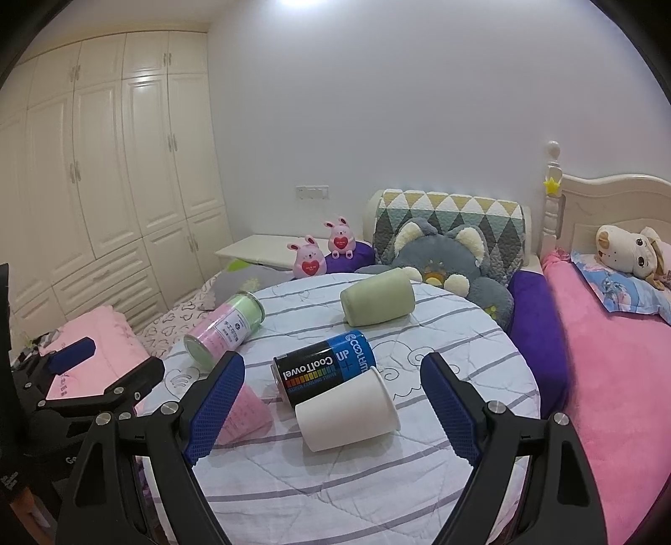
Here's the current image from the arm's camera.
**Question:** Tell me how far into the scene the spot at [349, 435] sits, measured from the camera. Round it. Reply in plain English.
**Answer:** The camera is separated from the spot at [349, 435] by 21 cm.

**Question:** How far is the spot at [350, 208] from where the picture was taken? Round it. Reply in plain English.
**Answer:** Relative to the camera, the spot at [350, 208] sits at a depth of 141 cm.

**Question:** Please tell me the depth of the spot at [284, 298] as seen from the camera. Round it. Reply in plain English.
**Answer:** The depth of the spot at [284, 298] is 51 cm.

